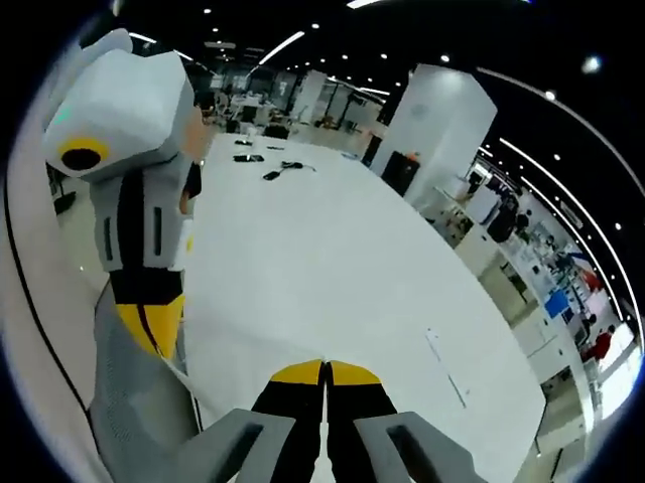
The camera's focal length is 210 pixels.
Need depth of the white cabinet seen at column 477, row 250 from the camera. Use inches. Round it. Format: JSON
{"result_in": 76}
